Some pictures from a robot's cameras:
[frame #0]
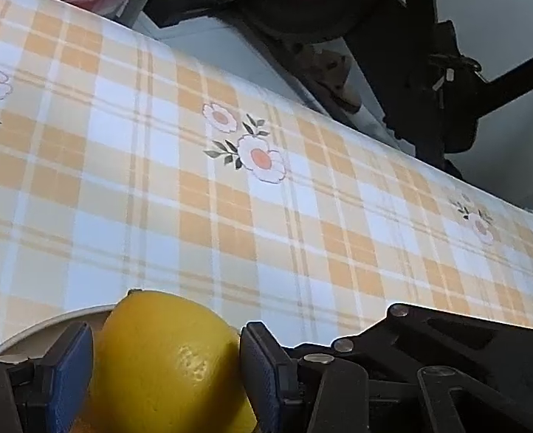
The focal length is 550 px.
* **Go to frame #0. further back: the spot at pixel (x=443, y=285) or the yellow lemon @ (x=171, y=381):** the spot at pixel (x=443, y=285)
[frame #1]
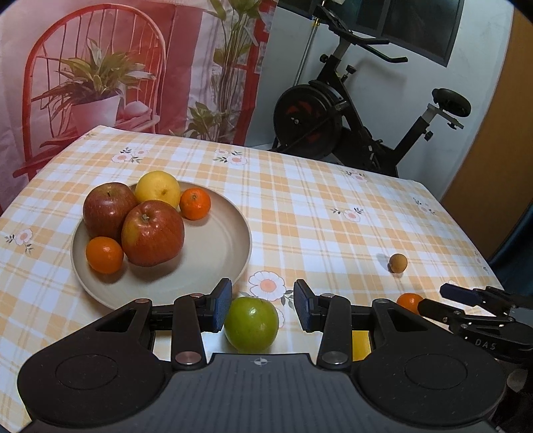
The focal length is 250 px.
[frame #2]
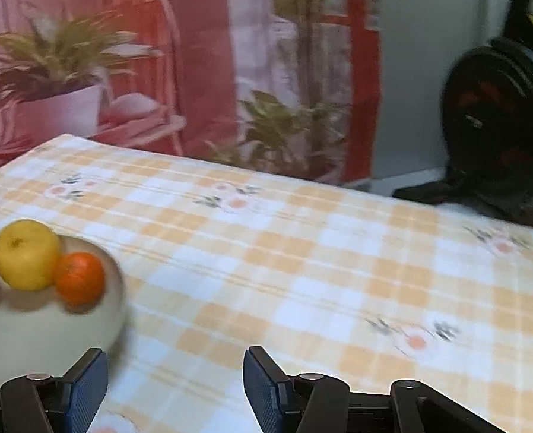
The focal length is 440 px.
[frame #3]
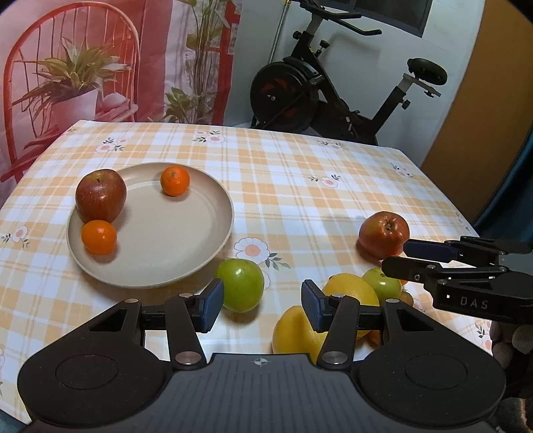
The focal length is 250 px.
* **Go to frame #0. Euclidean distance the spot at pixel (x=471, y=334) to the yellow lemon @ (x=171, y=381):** 0.112 m
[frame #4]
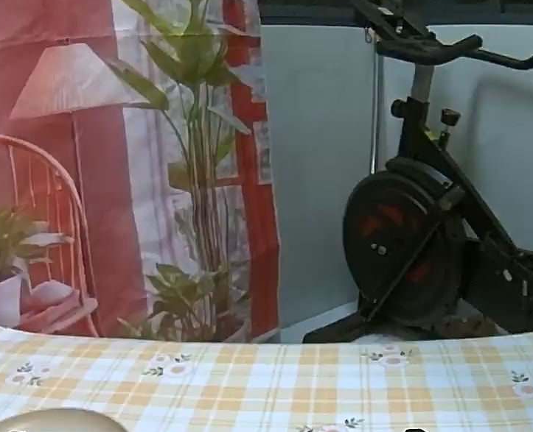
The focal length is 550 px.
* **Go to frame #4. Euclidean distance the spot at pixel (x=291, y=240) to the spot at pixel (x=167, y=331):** 0.728 m
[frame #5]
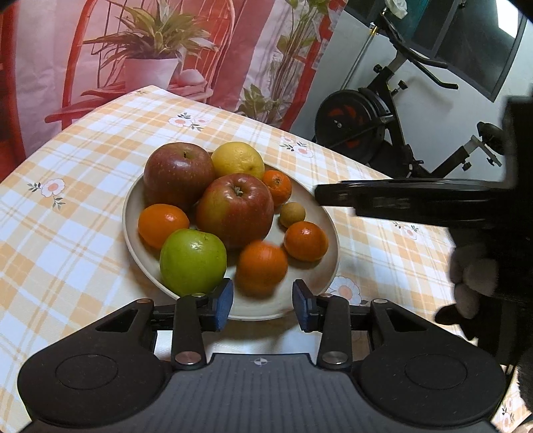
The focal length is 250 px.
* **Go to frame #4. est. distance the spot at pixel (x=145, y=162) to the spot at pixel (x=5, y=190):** 0.293 m
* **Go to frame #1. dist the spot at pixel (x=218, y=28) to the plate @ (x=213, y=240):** 0.753 m
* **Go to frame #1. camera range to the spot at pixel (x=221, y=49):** 0.697 m
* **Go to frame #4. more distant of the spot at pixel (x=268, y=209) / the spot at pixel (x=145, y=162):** the spot at pixel (x=268, y=209)
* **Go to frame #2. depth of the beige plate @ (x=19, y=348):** 0.266 m
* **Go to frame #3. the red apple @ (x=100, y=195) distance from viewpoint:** 0.224 m
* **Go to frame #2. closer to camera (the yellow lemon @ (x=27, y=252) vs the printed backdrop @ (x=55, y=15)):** the yellow lemon
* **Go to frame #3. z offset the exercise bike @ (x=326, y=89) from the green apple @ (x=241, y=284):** 0.960 m
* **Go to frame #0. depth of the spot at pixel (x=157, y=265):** 0.269 m
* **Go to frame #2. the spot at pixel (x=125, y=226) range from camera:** 0.412 m
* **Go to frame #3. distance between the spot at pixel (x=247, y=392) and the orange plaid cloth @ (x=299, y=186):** 0.361 m
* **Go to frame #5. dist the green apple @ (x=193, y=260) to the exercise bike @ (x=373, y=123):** 1.334 m
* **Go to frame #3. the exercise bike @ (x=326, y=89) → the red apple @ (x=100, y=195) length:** 1.280 m
